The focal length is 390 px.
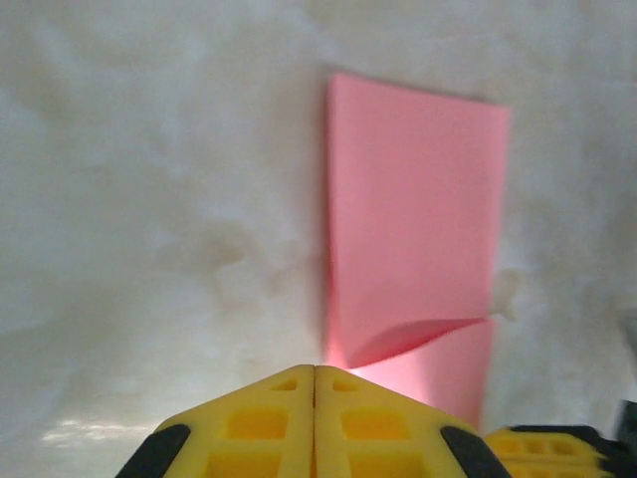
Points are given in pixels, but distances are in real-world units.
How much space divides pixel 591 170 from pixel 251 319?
0.23 metres

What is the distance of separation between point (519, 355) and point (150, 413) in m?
0.20

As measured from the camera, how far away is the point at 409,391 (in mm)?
167

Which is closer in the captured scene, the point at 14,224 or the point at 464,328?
the point at 14,224

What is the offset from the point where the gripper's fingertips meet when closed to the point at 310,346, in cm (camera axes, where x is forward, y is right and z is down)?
(4.4, -0.1, 0.2)

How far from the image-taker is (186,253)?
110mm

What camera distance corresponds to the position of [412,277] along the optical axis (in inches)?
6.29

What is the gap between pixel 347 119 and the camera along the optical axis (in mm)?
135

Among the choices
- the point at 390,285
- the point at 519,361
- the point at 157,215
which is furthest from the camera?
the point at 519,361

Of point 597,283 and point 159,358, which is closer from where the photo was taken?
point 159,358

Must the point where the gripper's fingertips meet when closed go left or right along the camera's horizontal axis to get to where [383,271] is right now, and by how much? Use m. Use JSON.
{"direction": "right", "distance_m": 0.027}

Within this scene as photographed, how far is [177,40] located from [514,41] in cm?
15.7

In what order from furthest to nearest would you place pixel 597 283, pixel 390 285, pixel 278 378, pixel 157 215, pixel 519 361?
pixel 597 283 > pixel 519 361 > pixel 390 285 > pixel 157 215 > pixel 278 378

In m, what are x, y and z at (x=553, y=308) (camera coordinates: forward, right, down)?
(0.234, 0.146, 0.040)

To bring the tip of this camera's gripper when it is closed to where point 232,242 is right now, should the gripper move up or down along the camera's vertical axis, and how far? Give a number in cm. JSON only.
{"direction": "up", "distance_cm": 3.4}

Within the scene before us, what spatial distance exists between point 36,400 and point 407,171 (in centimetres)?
13.6

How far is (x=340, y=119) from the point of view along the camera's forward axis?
0.13 meters

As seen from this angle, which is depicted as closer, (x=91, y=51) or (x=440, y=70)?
(x=91, y=51)

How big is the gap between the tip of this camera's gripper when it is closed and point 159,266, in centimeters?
5.2

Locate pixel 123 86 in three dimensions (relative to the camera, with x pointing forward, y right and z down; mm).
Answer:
(97, -47, -39)

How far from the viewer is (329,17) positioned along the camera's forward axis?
0.13 metres

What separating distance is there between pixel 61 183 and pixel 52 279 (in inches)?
0.91

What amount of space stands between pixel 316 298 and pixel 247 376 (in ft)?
0.11

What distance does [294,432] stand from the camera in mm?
62

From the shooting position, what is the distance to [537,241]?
21.4 cm

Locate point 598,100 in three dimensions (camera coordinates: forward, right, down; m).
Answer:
(0.232, 0.172, -0.085)

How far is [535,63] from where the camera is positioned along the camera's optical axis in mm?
193
